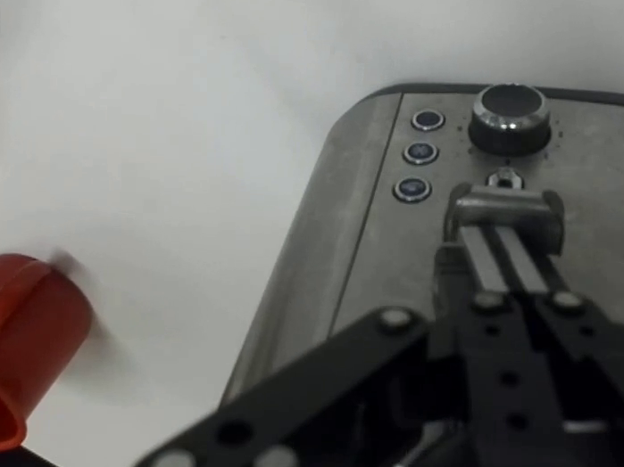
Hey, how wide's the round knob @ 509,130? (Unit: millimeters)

roughly 26 mm

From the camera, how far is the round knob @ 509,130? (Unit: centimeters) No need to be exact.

roughly 22 cm

